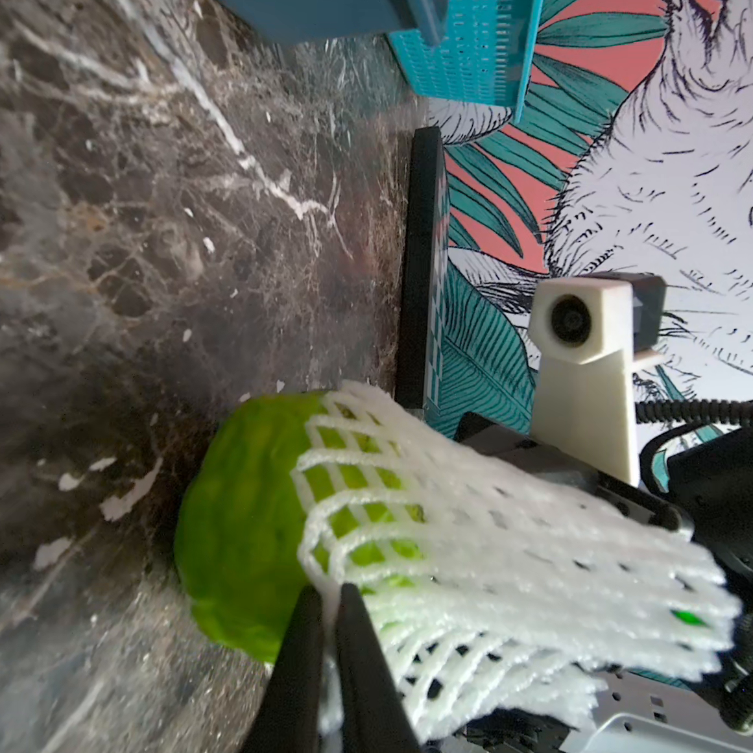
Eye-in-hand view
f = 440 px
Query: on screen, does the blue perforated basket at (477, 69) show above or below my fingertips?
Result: above
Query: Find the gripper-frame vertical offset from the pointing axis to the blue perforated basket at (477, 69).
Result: up by 12.5 centimeters
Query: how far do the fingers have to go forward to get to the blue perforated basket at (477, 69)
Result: 35.1 centimeters
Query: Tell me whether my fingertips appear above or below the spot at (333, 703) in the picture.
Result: above
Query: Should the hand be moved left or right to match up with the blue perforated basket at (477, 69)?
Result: right
